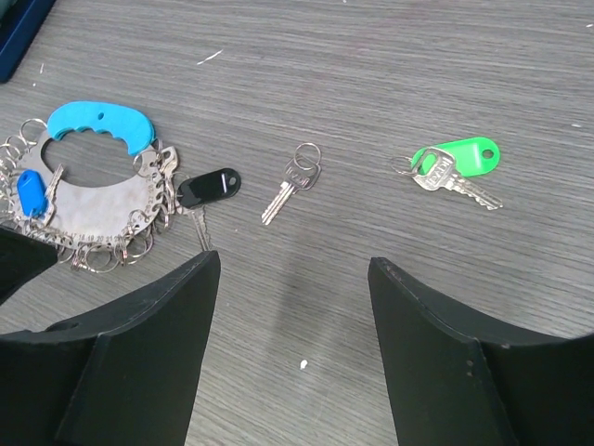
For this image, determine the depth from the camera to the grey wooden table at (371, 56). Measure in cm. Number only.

24.8

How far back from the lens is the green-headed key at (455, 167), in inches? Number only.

8.3

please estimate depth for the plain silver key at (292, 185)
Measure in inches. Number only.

9.5

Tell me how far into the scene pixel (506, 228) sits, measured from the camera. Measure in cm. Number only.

19.9

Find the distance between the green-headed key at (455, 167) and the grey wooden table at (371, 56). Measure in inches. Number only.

3.9

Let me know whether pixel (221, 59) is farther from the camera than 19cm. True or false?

True

